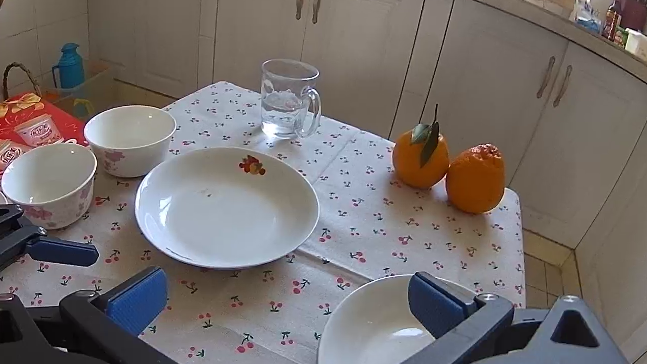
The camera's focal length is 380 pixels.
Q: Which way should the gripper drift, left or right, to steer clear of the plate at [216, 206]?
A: Right
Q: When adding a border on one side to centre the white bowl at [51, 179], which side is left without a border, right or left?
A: Right
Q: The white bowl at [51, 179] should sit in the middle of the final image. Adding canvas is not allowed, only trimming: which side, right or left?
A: Right
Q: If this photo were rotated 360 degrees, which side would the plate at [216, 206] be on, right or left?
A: Left
